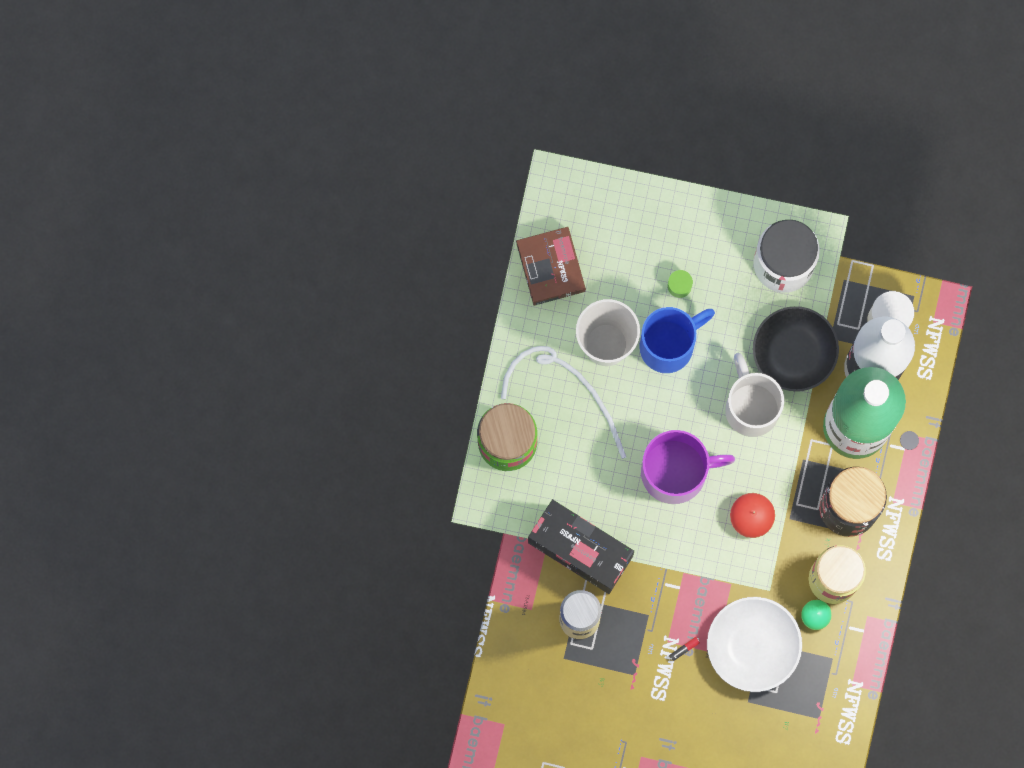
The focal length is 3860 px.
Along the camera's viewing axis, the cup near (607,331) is 5.16 m out.
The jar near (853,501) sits 4.98 m from the camera.
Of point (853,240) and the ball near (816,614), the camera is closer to the ball near (816,614).
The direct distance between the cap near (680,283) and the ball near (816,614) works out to 0.48 m.
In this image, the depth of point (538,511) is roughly 5.13 m.
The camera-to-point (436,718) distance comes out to 5.76 m.
